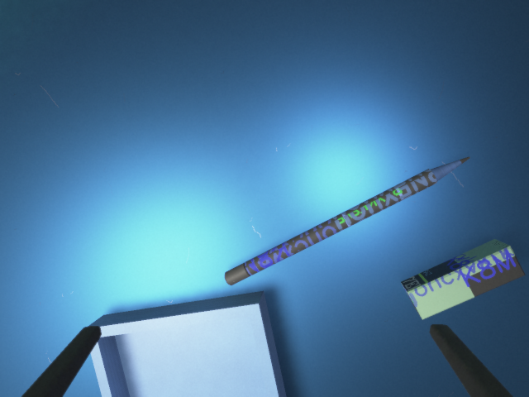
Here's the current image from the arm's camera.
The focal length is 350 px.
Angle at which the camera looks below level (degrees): 79
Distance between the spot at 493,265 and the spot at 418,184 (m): 0.053
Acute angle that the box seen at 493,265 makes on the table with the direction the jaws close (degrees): 29
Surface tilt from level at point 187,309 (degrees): 90
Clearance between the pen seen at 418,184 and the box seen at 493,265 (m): 0.041
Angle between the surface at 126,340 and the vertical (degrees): 90
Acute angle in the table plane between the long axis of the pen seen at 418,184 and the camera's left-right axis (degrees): 29
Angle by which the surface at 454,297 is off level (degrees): 0
